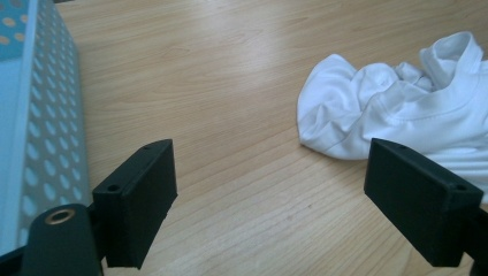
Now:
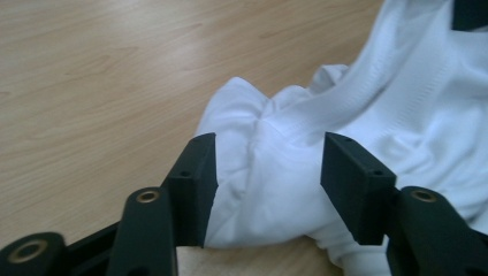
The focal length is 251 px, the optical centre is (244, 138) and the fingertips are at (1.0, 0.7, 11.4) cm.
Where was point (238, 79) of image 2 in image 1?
[336, 56]
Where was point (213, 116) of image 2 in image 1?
[317, 76]
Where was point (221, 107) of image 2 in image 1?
[323, 71]
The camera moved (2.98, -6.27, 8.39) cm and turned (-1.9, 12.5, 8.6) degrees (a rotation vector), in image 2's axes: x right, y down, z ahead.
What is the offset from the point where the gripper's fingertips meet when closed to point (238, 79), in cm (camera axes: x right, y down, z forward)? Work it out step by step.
Same point in image 1: (336, 56)
Lens distortion: small
Without the rotation = (336, 56) rotated by (1.9, -12.5, -8.6) degrees = (265, 42)
Parallax in y = 42 - 79 = -37 px
Pixels from centre = 42 - 138 = -96 px
Depth = (focal length * move down - pixels from centre * move ahead) / parallax = (251 * (-6.27) - (-96) * 8.39) / (-37) = (-1573.77 - (-805.44)) / (-37) = -768.33 / (-37) = 20.8 cm
Right of the camera = (x - centre x) * depth / focal length = (238 - 244) * 20.8 / 251 = -0.5 cm
Down from the camera = (y - centre y) * depth / focal length = (79 - 138) * 20.8 / 251 = -4.9 cm
Offset = (right, down, depth) - fingertips = (-0.5, -4.9, 20.8) - (1.0, 0.7, 11.4) = (-1.5, -5.6, 9.4) cm
Is that point where the fingertips would close? no
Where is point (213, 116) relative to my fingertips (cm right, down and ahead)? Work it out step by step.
Same point in image 1: (317, 76)
Lens distortion: small
Without the rotation = (317, 76) rotated by (1.9, -12.5, -8.6) degrees = (251, 63)
Parallax in y = 63 - 116 = -53 px
Pixels from centre = 63 - 138 = -75 px
Depth = (focal length * move down - pixels from centre * move ahead) / parallax = (251 * (-6.27) - (-75) * 8.39) / (-53) = (-1573.77 - (-629.25)) / (-53) = -944.52 / (-53) = 17.8 cm
Right of the camera = (x - centre x) * depth / focal length = (213 - 244) * 17.8 / 251 = -2.2 cm
Down from the camera = (y - centre y) * depth / focal length = (116 - 138) * 17.8 / 251 = -1.6 cm
Offset = (right, down, depth) - fingertips = (-2.2, -1.6, 17.8) - (1.0, 0.7, 11.4) = (-3.2, -2.3, 6.4) cm
Is that point where the fingertips would close? no
